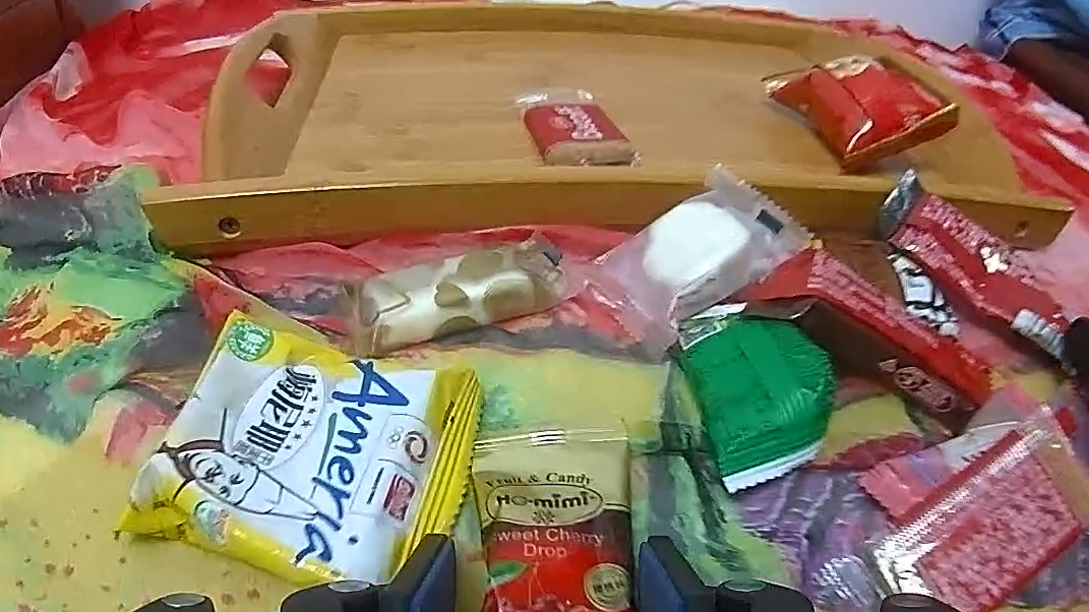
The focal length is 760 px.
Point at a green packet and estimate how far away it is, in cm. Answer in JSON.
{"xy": [763, 385], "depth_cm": 19.8}
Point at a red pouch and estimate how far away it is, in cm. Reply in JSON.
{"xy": [870, 110], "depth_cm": 30.1}
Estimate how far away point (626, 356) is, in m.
0.223
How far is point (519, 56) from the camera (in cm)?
39.8
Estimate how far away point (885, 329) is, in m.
0.208
